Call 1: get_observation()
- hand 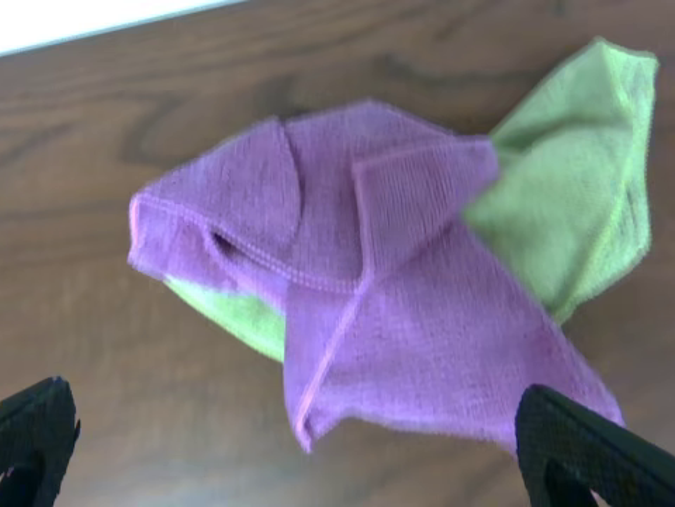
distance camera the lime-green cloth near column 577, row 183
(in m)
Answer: 0.229
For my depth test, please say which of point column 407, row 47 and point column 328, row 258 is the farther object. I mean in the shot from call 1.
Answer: point column 407, row 47
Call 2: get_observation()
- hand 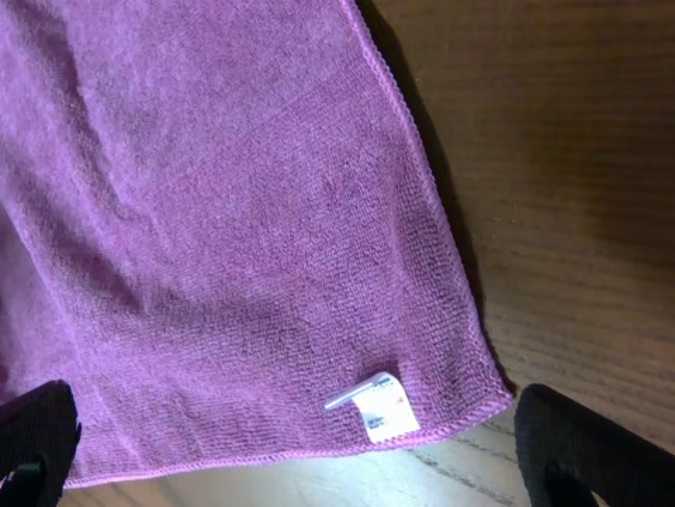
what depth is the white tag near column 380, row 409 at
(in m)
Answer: 0.168
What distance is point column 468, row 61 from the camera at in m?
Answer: 0.155
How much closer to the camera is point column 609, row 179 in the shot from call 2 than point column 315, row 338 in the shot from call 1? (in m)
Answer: 0.072
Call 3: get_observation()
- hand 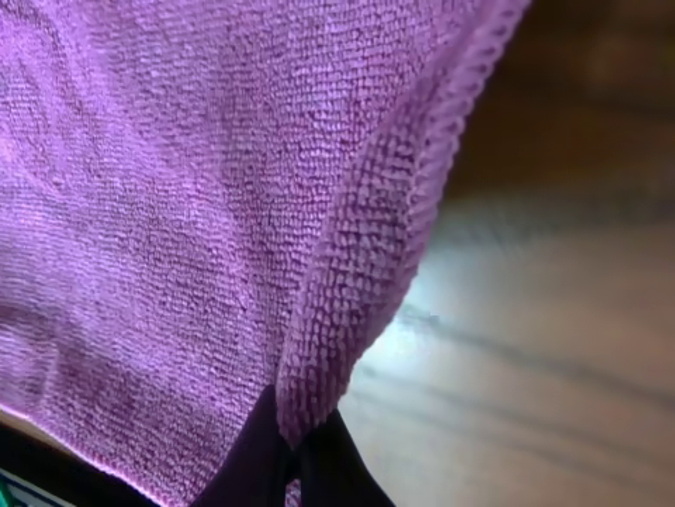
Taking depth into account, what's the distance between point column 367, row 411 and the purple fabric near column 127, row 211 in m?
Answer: 0.101
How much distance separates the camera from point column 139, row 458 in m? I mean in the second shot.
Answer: 0.215
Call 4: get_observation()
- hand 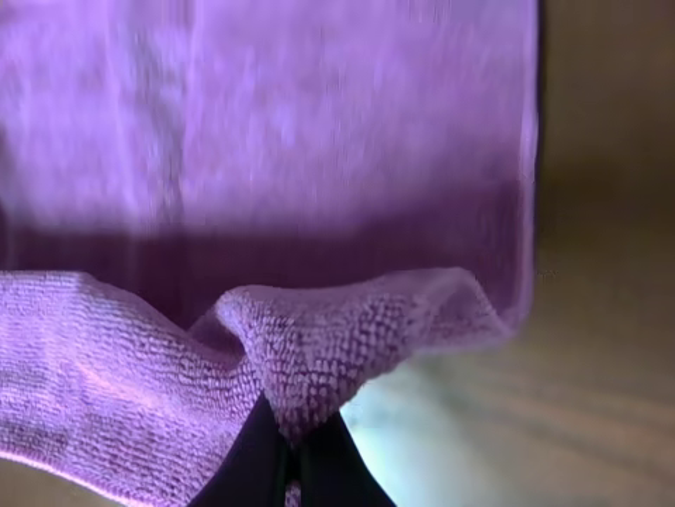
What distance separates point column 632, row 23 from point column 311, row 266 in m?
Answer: 0.136
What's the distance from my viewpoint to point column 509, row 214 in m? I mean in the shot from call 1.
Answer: 0.230
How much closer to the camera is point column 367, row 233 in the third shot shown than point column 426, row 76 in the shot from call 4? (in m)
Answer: 0.080
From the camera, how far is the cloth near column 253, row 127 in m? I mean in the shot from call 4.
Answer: 0.191
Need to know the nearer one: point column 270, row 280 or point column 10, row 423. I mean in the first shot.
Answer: point column 10, row 423
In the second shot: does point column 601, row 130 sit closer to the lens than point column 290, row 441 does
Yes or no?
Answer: Yes.
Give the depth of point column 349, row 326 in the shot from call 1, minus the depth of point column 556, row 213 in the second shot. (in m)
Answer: 0.065
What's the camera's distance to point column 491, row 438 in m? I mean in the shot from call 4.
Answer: 0.168
